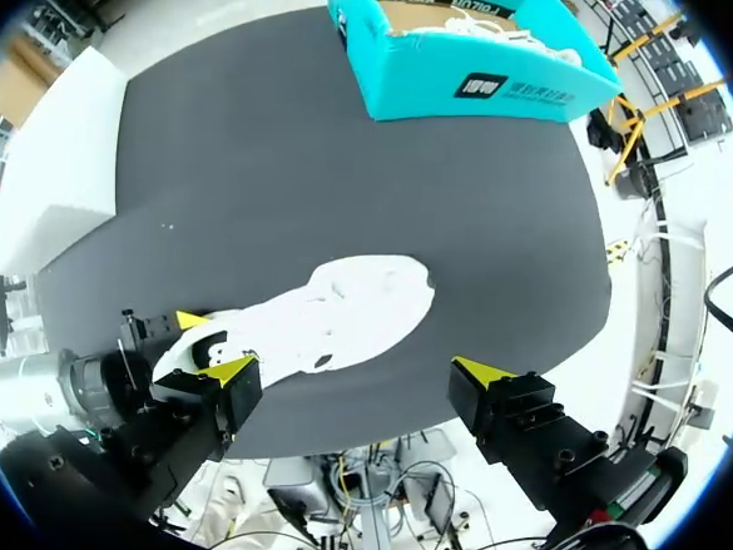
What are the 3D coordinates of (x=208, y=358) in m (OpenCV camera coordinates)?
(-0.182, 0.099, 0.258)

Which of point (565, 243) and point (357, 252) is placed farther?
point (565, 243)

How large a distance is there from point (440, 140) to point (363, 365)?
297 millimetres

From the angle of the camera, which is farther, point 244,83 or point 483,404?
point 244,83

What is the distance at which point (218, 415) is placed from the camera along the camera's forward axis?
0.208 ft

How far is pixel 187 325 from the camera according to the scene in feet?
0.767

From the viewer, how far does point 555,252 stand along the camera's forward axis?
32.7 centimetres

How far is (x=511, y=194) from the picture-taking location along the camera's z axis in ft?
1.036

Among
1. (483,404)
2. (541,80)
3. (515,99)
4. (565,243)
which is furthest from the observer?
(565,243)

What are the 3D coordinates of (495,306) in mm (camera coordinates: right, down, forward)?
(169, 42, 318)

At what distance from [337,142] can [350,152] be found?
0.068 feet

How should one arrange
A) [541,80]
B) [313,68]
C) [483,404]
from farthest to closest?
1. [313,68]
2. [541,80]
3. [483,404]

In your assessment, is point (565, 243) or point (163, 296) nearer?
point (163, 296)

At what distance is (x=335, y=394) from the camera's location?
0.300 metres

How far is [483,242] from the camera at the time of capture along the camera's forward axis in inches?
12.31

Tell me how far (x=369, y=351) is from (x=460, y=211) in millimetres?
199

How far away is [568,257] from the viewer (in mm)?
330

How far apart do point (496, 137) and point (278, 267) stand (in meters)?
0.346

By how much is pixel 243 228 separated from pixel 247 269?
0.049m

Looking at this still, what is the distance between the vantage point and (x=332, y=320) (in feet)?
0.779

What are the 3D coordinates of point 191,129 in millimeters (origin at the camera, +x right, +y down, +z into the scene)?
(-243, -202, 269)

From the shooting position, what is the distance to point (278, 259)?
0.289 m

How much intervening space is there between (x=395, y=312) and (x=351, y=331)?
1.77 inches
